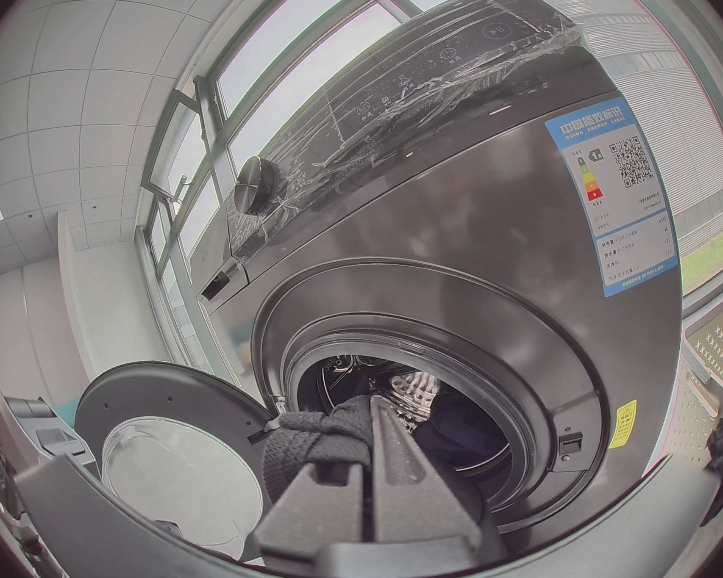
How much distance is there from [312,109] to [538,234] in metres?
0.193

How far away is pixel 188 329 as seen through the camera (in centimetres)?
249.0

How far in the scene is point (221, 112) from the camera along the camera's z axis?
49.00 inches

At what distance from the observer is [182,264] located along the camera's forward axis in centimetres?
213.5

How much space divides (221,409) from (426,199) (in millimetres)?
375

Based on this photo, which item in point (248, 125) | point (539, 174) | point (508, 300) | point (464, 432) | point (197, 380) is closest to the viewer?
point (539, 174)

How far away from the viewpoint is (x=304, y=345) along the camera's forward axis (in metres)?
0.242

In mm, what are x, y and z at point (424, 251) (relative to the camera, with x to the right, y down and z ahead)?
(41, -24, 141)

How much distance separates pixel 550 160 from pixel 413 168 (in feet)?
0.271

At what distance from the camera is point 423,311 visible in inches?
6.33

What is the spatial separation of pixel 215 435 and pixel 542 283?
43.0 centimetres

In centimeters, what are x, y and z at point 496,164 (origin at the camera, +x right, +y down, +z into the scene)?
(7.7, -7.1, 10.3)

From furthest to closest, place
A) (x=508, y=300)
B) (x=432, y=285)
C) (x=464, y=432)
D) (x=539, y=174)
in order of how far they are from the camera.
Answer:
(x=464, y=432) > (x=432, y=285) > (x=508, y=300) > (x=539, y=174)

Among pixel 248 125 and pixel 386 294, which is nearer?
pixel 386 294

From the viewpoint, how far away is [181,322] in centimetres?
261.4

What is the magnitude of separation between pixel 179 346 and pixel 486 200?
159.25 inches

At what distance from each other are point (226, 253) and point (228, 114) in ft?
6.001

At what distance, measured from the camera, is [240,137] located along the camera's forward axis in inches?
48.71

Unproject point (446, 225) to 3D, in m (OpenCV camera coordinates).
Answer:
(0.052, -0.040, 0.128)

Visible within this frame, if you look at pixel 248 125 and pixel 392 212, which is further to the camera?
pixel 248 125

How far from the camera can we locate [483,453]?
0.285 meters

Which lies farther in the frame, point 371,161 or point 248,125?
point 248,125

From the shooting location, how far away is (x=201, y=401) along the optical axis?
26.3 centimetres
